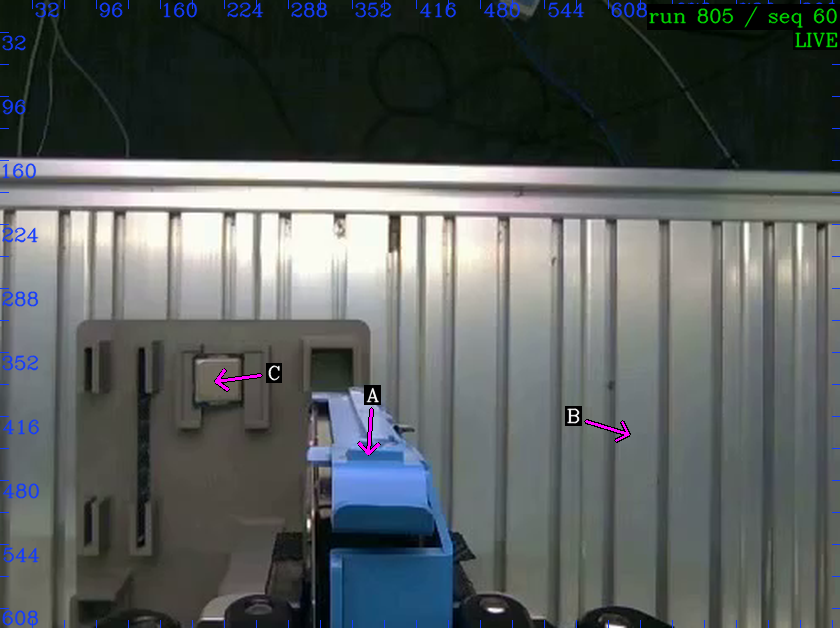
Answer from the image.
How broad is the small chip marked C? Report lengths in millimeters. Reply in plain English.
32 mm or so.
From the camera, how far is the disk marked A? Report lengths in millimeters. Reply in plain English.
It's roughly 138 mm from the lens.
